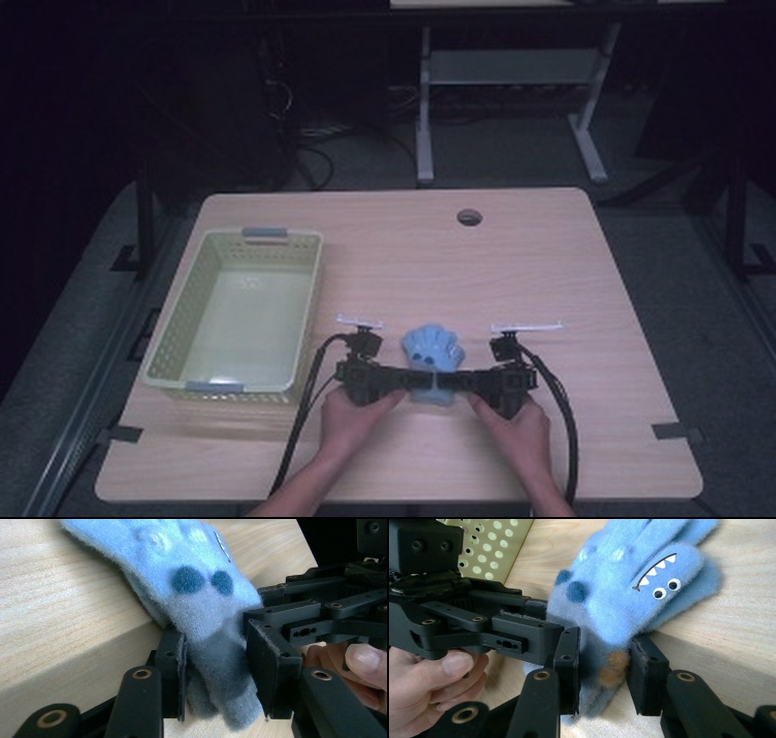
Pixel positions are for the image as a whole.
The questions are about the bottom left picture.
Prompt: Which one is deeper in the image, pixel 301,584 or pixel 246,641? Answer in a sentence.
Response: Pixel 301,584 is further away.

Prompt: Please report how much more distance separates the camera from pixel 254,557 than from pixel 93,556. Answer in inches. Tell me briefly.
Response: Close to 4.3 in.

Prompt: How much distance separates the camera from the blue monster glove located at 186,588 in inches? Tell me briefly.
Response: Maybe 3.4 in.

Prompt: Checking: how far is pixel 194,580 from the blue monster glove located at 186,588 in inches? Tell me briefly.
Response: Somewhere around 0.2 in.

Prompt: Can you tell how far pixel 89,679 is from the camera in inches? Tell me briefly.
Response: 3.2 in or so.

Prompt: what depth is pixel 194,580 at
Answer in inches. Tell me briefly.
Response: Estimated at 3.5 in.

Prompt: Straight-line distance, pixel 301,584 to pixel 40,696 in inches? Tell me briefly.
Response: Close to 6.1 in.

